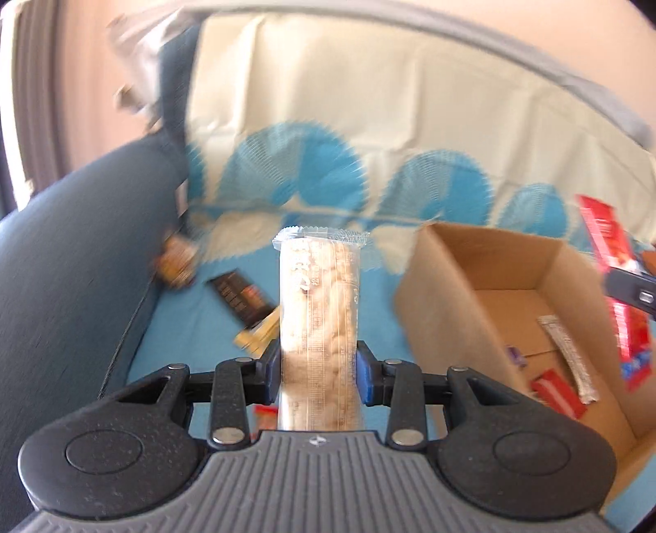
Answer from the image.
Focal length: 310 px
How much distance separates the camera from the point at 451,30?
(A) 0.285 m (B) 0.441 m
B
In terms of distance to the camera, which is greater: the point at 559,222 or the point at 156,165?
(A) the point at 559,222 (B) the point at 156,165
A
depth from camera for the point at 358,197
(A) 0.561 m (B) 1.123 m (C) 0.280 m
A
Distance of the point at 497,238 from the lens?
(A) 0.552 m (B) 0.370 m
B
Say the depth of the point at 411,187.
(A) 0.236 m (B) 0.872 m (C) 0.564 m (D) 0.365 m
C
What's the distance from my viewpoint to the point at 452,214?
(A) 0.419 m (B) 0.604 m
B
